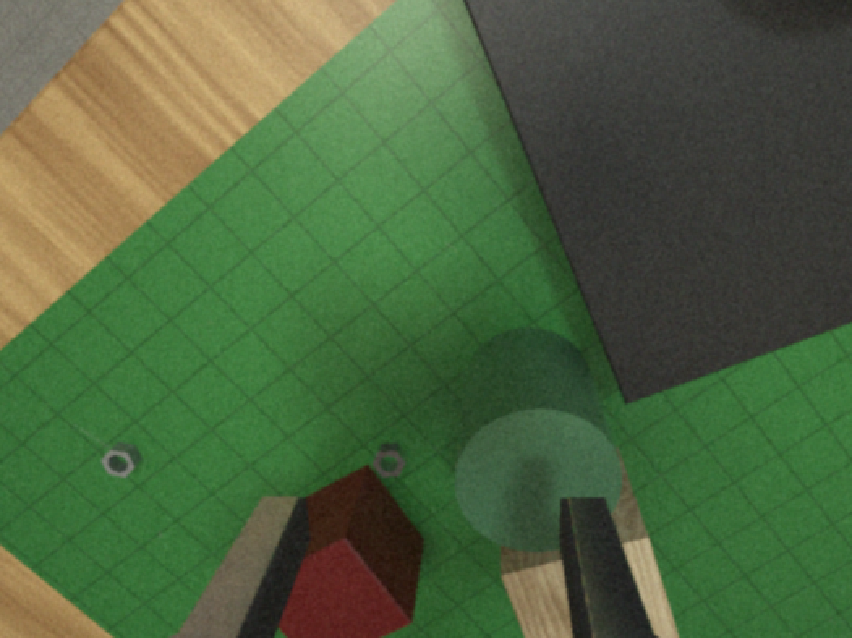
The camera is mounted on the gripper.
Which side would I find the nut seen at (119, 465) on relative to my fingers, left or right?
From what I can see, left.

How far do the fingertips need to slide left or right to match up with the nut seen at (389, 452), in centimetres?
My estimate is 2.3 cm to the left.

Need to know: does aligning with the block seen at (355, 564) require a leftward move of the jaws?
Yes

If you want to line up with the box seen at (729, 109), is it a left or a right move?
My answer: right.

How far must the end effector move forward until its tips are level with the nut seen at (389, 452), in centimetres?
Roughly 8.3 cm.

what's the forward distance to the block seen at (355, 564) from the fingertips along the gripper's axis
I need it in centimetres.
Approx. 5.2 cm.

